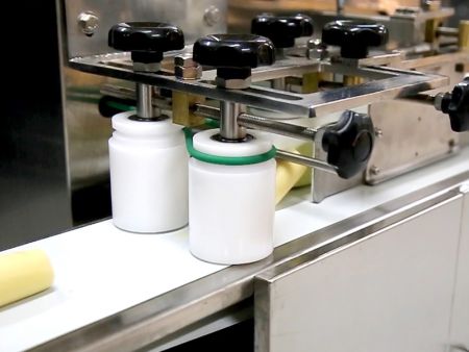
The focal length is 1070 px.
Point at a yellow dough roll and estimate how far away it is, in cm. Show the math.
Location: (287, 177)
Endpoints: (275, 203), (297, 151)
Span in the image = sqrt((297 - 275)^2 + (203 - 151)^2) = 56 px
True span: about 4.0 cm
Depth = focal length * true span / span in the image = 1070 * 4.0 / 56 = 76.4 cm
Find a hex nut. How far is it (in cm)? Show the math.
Location: (233, 82)
Endpoints: (215, 81), (250, 83)
Span in the image = sqrt((250 - 215)^2 + (83 - 81)^2) = 35 px
True span: about 2.2 cm
Depth = focal length * true span / span in the image = 1070 * 2.2 / 35 = 67.3 cm
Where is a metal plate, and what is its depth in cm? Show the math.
Location: (412, 130)
Endpoints: (372, 183), (460, 58)
Span in the image = sqrt((460 - 372)^2 + (183 - 58)^2) = 153 px
True span: about 12.2 cm
Depth = focal length * true span / span in the image = 1070 * 12.2 / 153 = 85.3 cm
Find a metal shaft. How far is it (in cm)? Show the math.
Location: (262, 123)
Endpoints: (195, 108), (315, 135)
Span in the image = sqrt((315 - 195)^2 + (135 - 108)^2) = 123 px
True span: about 7.6 cm
Depth = focal length * true span / span in the image = 1070 * 7.6 / 123 = 66.1 cm
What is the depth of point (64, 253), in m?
0.708
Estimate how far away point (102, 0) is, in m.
0.803
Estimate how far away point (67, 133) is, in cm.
79.8
